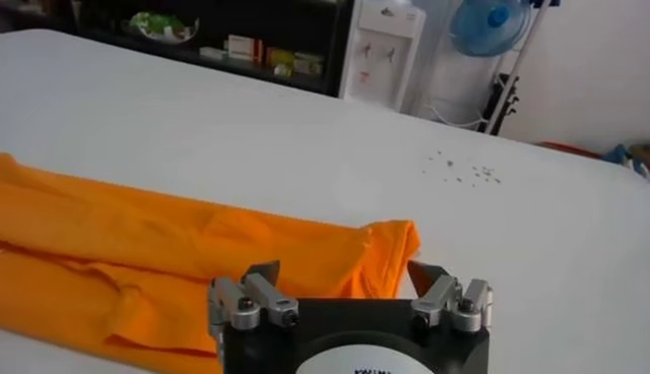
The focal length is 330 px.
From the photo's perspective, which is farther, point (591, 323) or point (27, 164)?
point (27, 164)

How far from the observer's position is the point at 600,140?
1.81 m

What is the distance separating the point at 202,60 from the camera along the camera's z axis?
1718mm

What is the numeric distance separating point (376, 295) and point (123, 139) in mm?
360

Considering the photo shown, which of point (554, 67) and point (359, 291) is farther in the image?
point (554, 67)

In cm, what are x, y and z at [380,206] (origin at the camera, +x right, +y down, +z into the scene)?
(5.9, 2.1, 38.5)

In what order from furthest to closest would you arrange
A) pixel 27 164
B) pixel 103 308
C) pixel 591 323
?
pixel 27 164 → pixel 591 323 → pixel 103 308

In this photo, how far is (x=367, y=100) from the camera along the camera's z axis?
1.59m

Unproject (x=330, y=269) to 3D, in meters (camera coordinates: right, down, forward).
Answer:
(0.001, 0.072, 0.293)

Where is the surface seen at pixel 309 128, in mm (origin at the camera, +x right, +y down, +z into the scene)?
(-31, -93, 517)

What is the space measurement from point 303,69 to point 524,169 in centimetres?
147.0

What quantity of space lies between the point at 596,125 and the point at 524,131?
34.7 cm

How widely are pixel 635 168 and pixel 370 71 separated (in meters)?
1.35

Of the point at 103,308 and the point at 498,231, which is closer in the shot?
the point at 103,308

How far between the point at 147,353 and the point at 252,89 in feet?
1.59

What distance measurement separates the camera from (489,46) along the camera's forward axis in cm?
129.6

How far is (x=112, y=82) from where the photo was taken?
0.55 metres

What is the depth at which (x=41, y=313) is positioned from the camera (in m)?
0.23

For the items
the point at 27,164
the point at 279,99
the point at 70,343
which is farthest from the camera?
the point at 279,99

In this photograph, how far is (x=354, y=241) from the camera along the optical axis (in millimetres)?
317

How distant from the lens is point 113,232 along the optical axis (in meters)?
0.29

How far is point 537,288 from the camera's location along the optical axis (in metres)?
0.32

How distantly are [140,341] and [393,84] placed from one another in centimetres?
148.8
